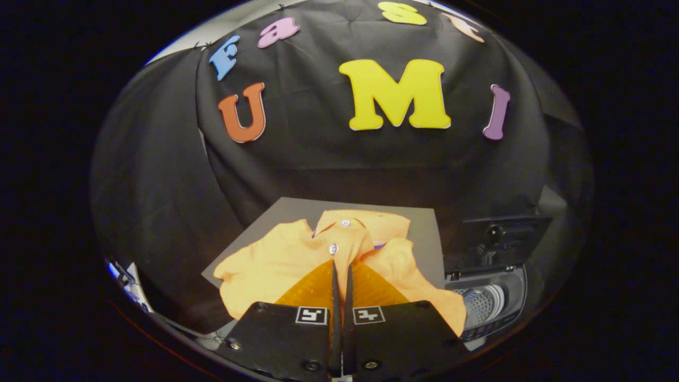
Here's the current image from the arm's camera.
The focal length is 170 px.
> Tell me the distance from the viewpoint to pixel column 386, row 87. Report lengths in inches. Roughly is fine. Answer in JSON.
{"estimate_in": 15}
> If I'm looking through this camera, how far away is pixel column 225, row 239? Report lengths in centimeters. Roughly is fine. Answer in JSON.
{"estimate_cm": 77}
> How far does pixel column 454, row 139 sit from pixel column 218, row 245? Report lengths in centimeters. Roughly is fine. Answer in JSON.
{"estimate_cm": 118}
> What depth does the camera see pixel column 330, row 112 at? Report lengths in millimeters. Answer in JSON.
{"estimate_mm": 486}
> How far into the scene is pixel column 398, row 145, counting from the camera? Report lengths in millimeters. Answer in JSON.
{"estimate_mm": 521}
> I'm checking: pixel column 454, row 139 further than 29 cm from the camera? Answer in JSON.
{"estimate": true}
